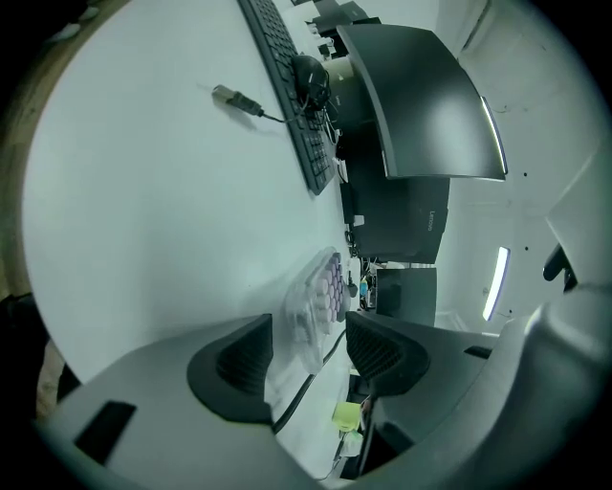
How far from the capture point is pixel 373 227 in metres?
0.480

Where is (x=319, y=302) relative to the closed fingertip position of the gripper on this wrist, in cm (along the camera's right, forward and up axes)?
(0.5, 3.0, -0.8)

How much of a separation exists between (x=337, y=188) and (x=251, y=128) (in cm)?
32.2

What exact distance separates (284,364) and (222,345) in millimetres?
102

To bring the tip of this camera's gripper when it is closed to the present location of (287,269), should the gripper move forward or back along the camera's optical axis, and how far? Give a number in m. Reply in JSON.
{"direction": "forward", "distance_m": 0.024}

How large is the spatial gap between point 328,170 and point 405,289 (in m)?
0.781

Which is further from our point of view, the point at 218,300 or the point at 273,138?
the point at 273,138

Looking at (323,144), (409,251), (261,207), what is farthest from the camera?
(409,251)

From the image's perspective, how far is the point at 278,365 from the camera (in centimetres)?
10.7

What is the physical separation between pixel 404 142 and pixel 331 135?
0.661ft

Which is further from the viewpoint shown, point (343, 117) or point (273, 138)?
point (343, 117)

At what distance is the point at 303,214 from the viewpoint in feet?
0.569

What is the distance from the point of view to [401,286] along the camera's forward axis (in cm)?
69.8

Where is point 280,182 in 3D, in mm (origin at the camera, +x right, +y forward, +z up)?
(-25, 130, 58)

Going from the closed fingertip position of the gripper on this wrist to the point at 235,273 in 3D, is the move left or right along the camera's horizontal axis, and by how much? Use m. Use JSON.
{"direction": "left", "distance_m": 0.051}

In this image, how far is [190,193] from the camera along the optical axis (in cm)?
5.7

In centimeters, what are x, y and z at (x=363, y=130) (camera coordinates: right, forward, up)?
(20.0, 41.4, 39.6)

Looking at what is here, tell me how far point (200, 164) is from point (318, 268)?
139mm

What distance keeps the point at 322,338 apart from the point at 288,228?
0.131 m

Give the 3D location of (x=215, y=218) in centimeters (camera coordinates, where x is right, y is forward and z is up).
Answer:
(-5.0, 7.1, 1.3)

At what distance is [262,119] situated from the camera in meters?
0.104

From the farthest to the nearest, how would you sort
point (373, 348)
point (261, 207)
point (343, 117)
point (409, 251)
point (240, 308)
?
point (409, 251), point (343, 117), point (261, 207), point (240, 308), point (373, 348)

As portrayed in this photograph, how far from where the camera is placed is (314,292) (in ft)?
0.434

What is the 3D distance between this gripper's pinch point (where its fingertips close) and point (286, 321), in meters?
0.037

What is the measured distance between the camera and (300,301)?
104 mm

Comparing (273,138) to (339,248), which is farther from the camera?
(339,248)

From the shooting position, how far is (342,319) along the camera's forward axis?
241mm
